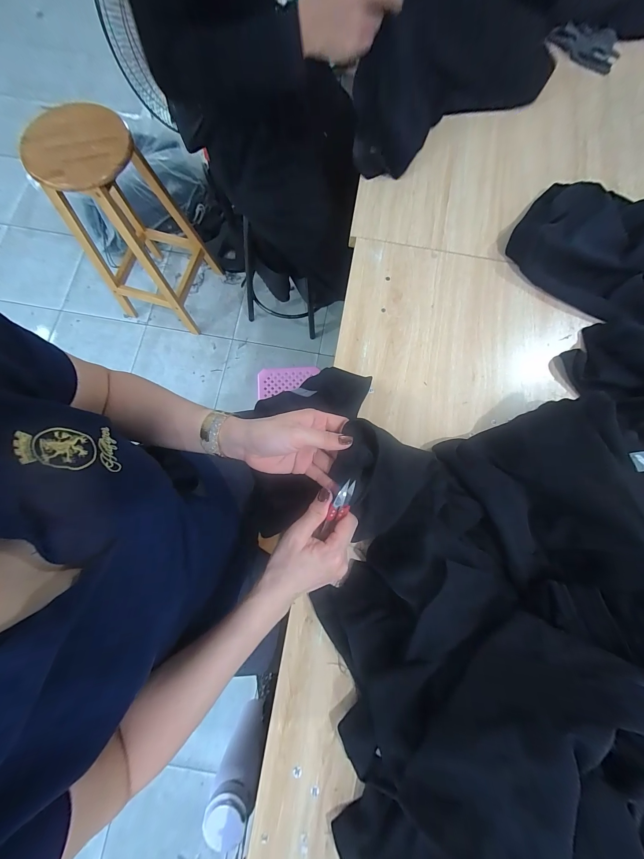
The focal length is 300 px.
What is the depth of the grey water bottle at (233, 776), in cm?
56.7
